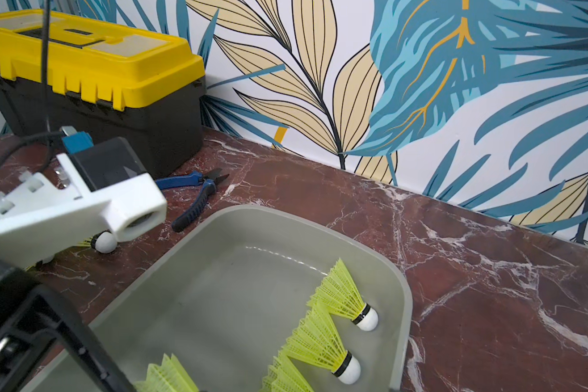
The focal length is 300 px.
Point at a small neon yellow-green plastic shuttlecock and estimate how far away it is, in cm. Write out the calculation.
Location: (315, 344)
Endpoints: (298, 324), (360, 367)
Apparent span = √((360 - 298)² + (367 - 324)²) = 75 px
True span ≈ 7.4 cm
Distance = focal length · true span / apparent span = 300 · 7.4 / 75 = 29.6 cm
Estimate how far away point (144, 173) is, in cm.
17.4
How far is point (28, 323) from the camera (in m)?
0.13
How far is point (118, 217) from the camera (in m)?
0.16
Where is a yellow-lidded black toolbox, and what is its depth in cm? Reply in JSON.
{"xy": [124, 74], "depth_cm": 40.3}
